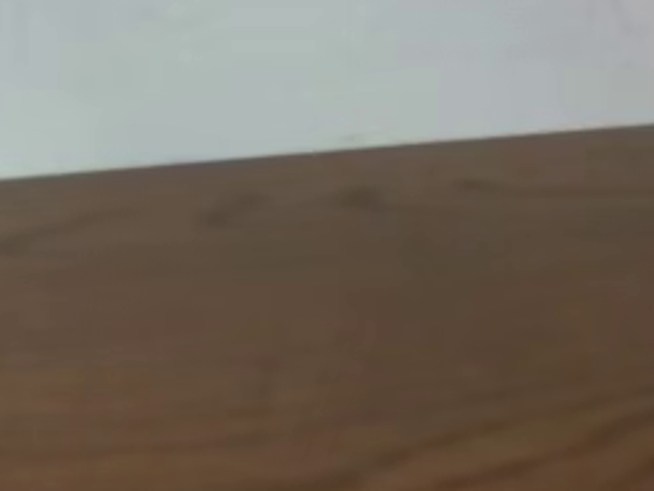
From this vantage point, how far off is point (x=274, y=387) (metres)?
0.38
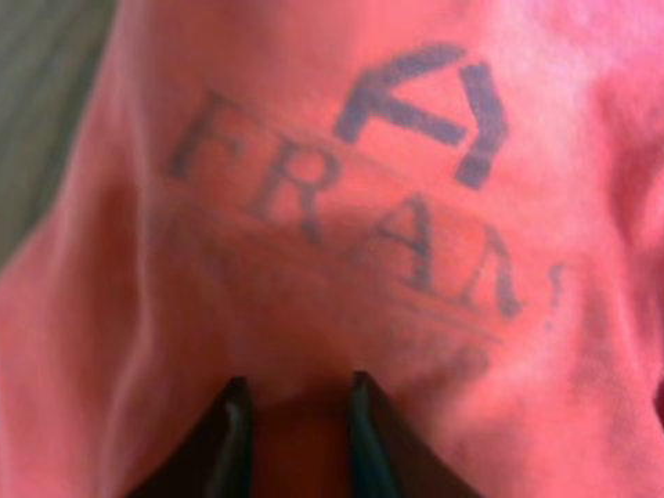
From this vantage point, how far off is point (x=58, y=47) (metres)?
0.14
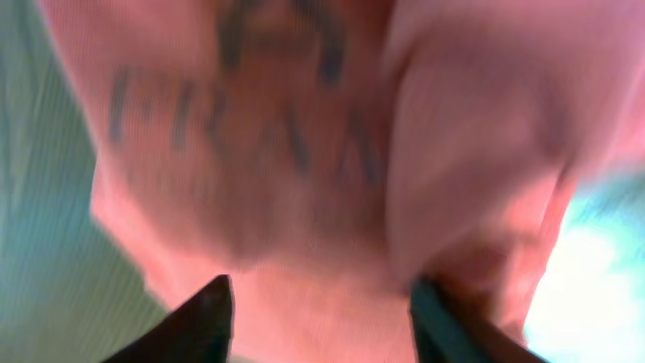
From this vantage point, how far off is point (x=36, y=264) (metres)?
0.22
